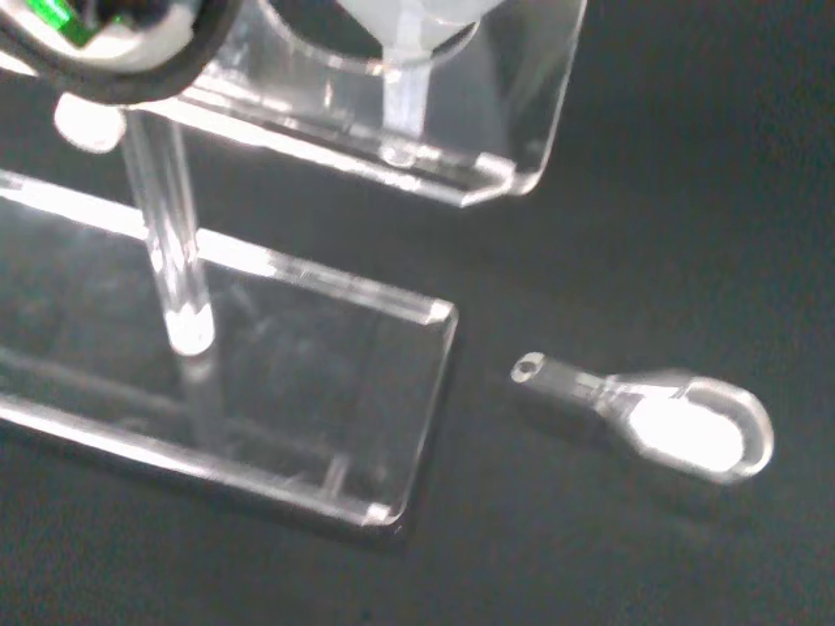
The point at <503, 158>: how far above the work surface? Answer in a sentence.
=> Measured up from the work surface, the point at <503, 158> is at 18.1 centimeters.
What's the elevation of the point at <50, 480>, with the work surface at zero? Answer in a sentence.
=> The point at <50, 480> is 0.0 centimeters above the work surface.
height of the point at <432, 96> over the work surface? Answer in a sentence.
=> Relative to the work surface, the height of the point at <432, 96> is 18.3 centimeters.
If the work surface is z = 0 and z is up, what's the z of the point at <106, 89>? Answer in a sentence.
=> The point at <106, 89> is 18.1 centimeters above the work surface.
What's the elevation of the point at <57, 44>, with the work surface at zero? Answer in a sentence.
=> Relative to the work surface, the height of the point at <57, 44> is 18.5 centimeters.
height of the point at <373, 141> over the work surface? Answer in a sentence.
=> Measured up from the work surface, the point at <373, 141> is at 17.8 centimeters.
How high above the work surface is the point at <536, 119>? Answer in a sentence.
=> The point at <536, 119> is 18.4 centimeters above the work surface.
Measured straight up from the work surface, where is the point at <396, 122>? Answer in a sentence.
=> The point at <396, 122> is 18.0 centimeters above the work surface.
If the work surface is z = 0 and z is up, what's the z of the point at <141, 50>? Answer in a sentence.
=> The point at <141, 50> is 18.8 centimeters above the work surface.
